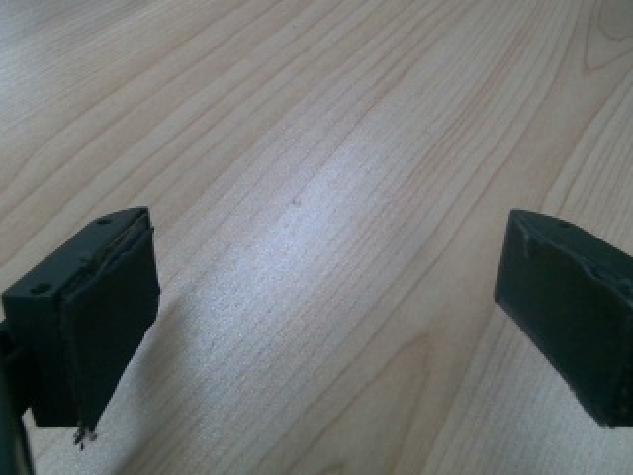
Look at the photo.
<question>Depth reading at the spot at pixel column 18, row 266?
1) 2.2 inches
2) 4.5 inches</question>
<answer>2</answer>
<question>Depth reading at the spot at pixel column 137, row 109?
1) 5.7 inches
2) 3.5 inches
3) 9.3 inches</question>
<answer>1</answer>
<question>Depth reading at the spot at pixel column 295, row 345?
1) 4.5 inches
2) 1.0 inches
3) 2.1 inches
4) 0.5 inches</question>
<answer>1</answer>
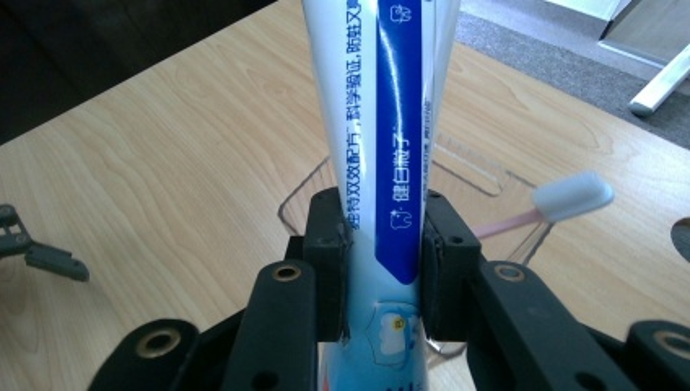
<question>Depth reading at the spot at pixel column 168, row 129?
1) 15.1 inches
2) 30.4 inches</question>
<answer>1</answer>
<question>Depth reading at the spot at pixel column 199, row 184?
1) 23.5 inches
2) 13.2 inches</question>
<answer>2</answer>
<question>Depth reading at the spot at pixel column 599, row 311?
1) 9.6 inches
2) 19.9 inches
3) 28.7 inches
4) 13.8 inches</question>
<answer>1</answer>
